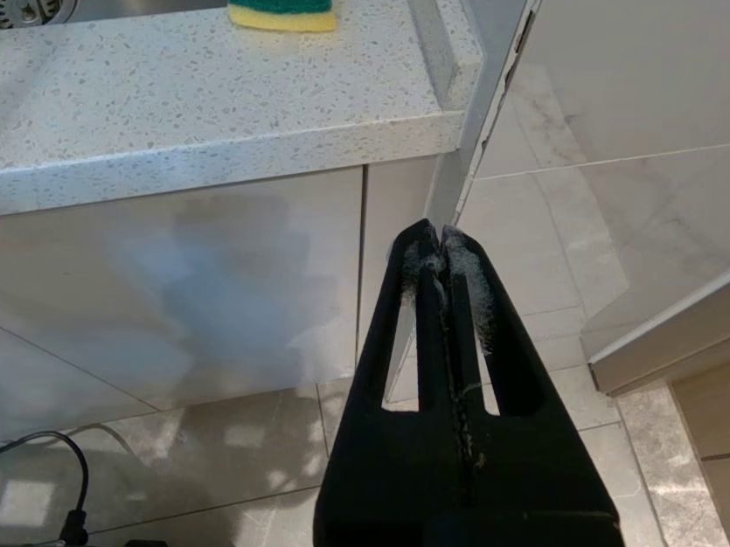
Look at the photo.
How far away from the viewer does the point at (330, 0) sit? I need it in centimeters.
I'd say 30.7 cm.
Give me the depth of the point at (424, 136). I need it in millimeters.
315 mm from the camera.
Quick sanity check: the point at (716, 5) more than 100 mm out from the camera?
yes
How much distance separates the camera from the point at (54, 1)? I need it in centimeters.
Roughly 62.6 cm.
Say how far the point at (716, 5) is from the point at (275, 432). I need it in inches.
About 34.6 in.
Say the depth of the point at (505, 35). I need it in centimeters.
Estimated at 23.7 cm.
